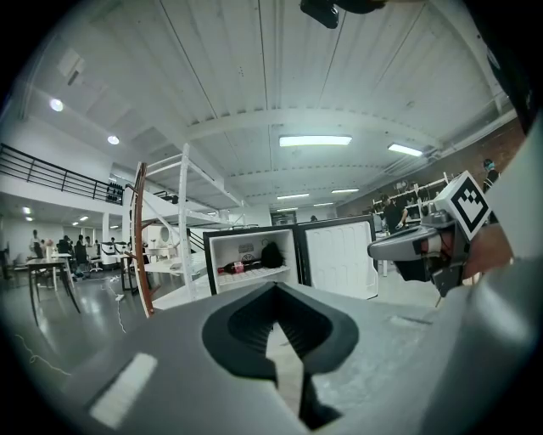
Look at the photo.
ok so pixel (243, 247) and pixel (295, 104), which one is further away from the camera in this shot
pixel (295, 104)
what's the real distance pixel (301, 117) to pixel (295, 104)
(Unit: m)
0.21
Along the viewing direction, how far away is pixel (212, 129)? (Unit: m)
1.55
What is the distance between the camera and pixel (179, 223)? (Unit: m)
0.78
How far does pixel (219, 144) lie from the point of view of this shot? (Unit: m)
2.12
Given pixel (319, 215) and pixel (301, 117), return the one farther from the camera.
pixel (319, 215)
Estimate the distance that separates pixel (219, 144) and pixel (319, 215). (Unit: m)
4.01
